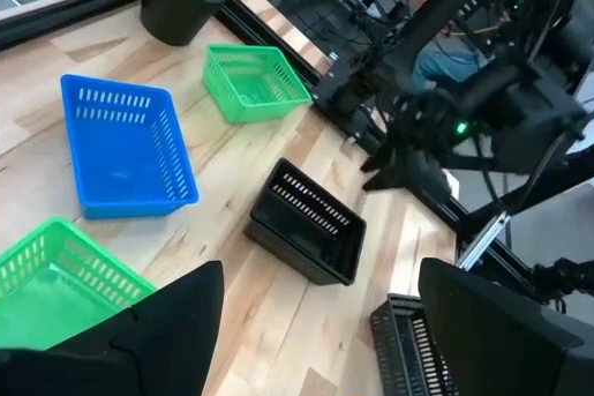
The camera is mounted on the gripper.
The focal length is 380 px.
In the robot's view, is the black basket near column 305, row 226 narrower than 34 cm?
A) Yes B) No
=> A)
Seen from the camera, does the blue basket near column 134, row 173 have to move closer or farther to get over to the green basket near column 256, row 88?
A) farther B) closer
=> A)
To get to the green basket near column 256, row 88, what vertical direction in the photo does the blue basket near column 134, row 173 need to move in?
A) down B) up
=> B)
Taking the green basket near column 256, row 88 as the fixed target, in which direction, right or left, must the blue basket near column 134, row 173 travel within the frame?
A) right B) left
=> A)
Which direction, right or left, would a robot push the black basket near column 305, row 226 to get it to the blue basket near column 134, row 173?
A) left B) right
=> A)
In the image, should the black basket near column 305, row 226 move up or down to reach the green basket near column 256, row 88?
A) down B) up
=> B)
